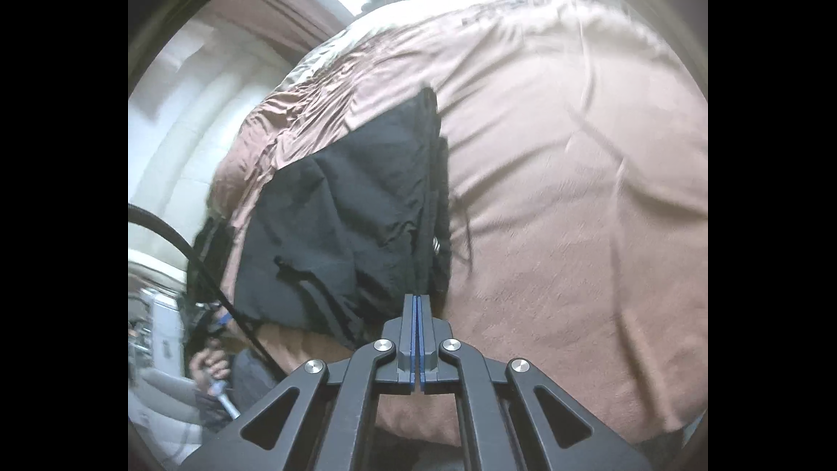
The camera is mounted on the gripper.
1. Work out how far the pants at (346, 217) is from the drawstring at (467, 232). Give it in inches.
~4.6 in
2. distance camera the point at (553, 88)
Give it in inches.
I'd estimate 7.3 in.
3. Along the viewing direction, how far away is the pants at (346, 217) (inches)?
Approximately 8.6 in.
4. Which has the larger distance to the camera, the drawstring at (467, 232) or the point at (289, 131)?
The point at (289, 131) is further away.
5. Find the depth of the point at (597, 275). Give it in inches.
About 4.9 in from the camera.
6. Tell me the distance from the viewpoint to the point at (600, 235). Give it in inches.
Estimated at 5.1 in.
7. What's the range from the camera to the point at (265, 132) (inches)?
29.5 in from the camera.
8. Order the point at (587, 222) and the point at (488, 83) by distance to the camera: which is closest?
The point at (587, 222).
